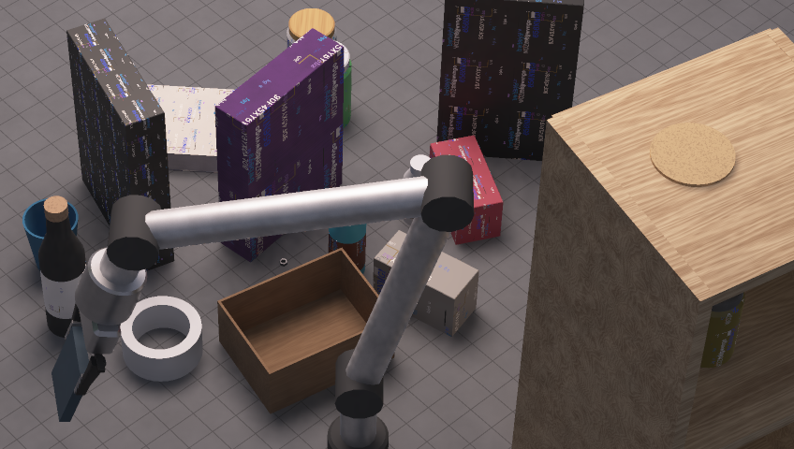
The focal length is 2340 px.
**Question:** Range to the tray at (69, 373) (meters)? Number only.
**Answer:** 2.88

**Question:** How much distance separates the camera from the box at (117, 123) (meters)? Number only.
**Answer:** 3.01

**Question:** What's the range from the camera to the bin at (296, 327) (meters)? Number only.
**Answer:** 3.14

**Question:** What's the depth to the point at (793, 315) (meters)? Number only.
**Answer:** 2.77

